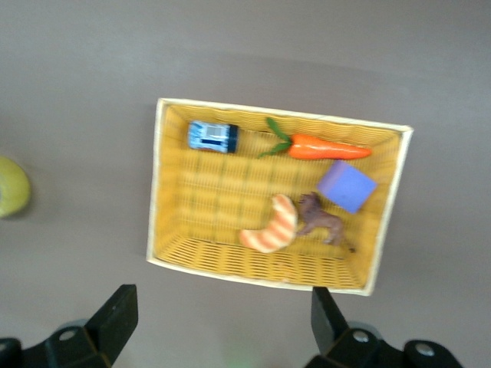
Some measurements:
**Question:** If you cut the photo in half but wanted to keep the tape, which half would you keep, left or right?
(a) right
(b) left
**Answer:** b

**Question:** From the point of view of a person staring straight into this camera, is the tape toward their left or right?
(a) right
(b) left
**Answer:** a

